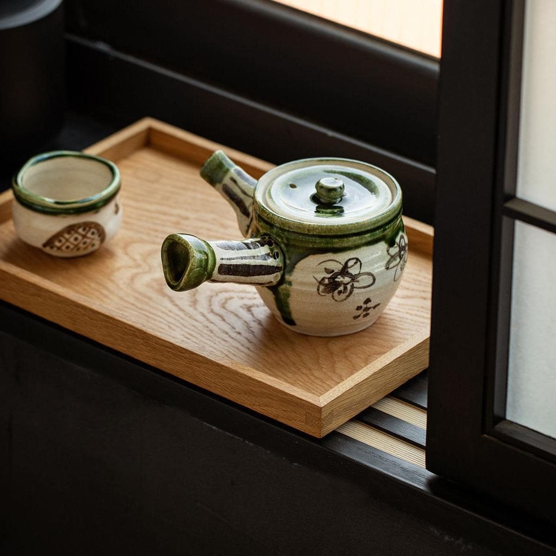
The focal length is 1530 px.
The ceramic teacup at 67,203 is roughly 7.8 centimetres across.
The japanese kyusu teapot at 303,242 measures 15.4 centimetres across.
The japanese kyusu teapot at 303,242 lies at roughly 97.0 centimetres from the camera.
